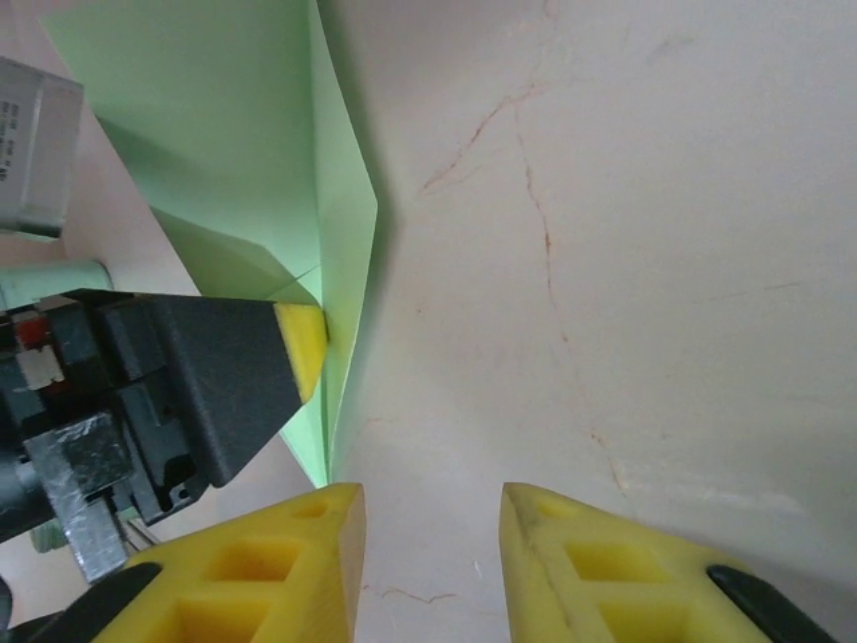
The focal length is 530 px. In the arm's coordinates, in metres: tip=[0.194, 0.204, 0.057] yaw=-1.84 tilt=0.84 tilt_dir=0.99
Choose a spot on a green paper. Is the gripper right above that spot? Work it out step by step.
Green paper: at (272, 173)
Going straight down, the gripper lands at: (582, 429)
Error right in the picture ≈ -0.122 m
Error up in the picture ≈ 0.062 m
Picture right, in the arm's axes = (cos(yaw), sin(yaw)) = (cos(-1.84), sin(-1.84)) = (-0.266, -0.964)
Picture up, in the arm's axes = (-sin(yaw), cos(yaw)) = (0.964, -0.266)
Move = error right · picture right + error up · picture up = -0.122 · (-0.266, -0.964) + 0.062 · (0.964, -0.266) = (0.092, 0.101) m
New position = tip + move = (0.194, 0.204) + (0.092, 0.101) = (0.286, 0.305) m
Distance to move = √(0.092² + 0.101²) = 0.137 m
Lined up (within 0.02 m)? 0.137 ≥ 0.02, so no
